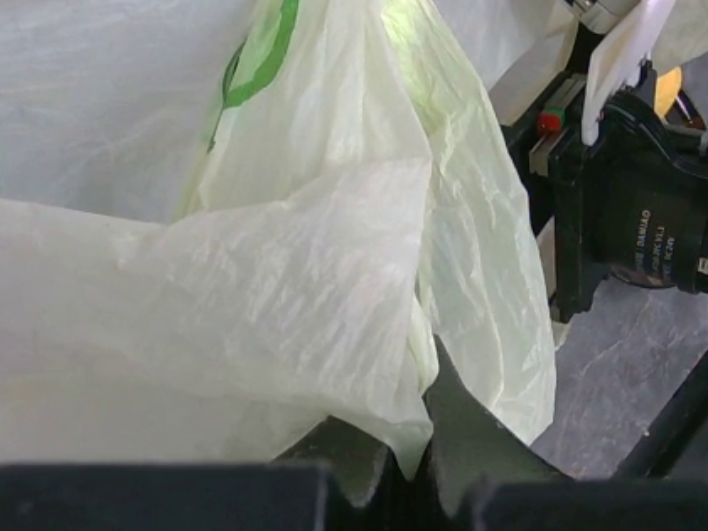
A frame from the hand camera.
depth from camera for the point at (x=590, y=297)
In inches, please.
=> Around 10.1in
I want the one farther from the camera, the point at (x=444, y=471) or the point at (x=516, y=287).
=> The point at (x=516, y=287)
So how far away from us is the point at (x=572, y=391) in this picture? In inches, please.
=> Around 18.7in
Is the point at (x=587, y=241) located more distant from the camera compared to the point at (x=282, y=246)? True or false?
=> True
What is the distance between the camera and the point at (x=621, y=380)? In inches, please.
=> Around 19.6in
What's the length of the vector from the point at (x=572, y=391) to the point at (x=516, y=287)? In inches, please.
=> Around 13.2in
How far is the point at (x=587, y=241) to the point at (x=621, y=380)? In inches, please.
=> Around 12.1in
